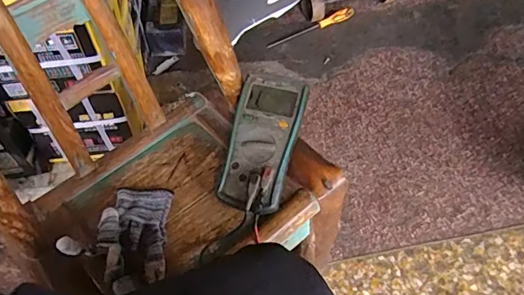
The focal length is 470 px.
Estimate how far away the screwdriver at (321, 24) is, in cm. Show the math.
Edges: (269, 48), (352, 7)
Actual size across the line of sight ≈ 23.7 cm
Size in the image = √((352 − 269)² + (48 − 7)²) = 93 px
Depth = focal length × actual size / size in the image = 470 × 23.7 / 93 = 119.8 cm
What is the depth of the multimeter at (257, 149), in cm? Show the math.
Edges: (277, 75), (242, 208)
Actual size across the line of sight ≈ 17.6 cm
Size in the image = √((277 − 242)² + (208 − 75)²) = 138 px
Depth = focal length × actual size / size in the image = 470 × 17.6 / 138 = 59.9 cm
